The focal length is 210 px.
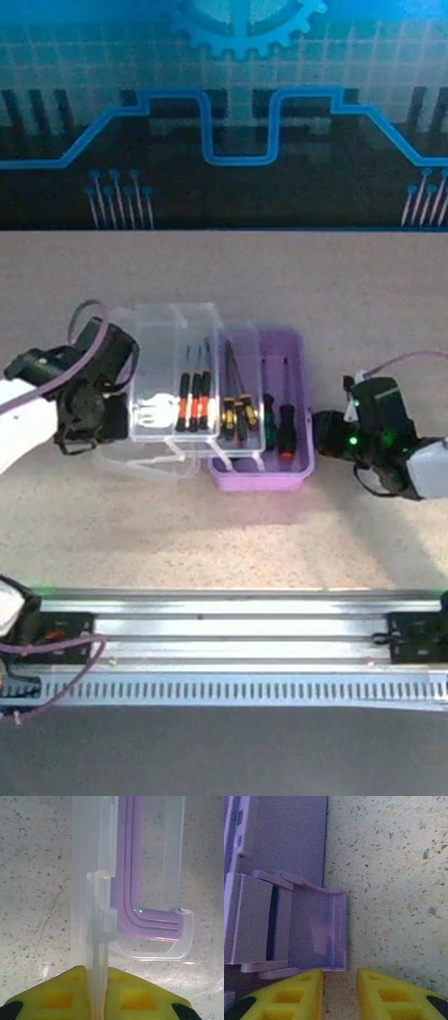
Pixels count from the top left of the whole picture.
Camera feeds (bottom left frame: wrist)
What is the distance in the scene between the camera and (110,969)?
86 millimetres

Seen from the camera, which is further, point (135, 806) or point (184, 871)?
point (184, 871)

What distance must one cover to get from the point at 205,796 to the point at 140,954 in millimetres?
152

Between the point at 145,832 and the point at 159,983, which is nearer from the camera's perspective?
the point at 145,832

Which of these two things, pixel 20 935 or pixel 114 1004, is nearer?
pixel 114 1004

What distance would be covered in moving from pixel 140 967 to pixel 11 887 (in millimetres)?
145

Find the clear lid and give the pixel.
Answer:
[91,852]

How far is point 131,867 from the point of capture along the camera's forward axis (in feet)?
0.583

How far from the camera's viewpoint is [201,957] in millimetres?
211

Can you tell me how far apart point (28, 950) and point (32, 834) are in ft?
0.361

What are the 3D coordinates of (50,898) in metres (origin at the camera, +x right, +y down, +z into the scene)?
(-0.058, -0.008, 0.195)

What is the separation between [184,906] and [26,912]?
14.8 cm

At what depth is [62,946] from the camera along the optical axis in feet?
0.666

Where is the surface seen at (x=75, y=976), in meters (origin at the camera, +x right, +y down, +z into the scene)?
(-0.014, 0.026, 0.081)

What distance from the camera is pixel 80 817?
0.582ft

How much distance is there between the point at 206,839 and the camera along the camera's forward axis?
0.631 ft

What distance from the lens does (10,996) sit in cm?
21.0

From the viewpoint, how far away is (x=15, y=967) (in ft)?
0.672
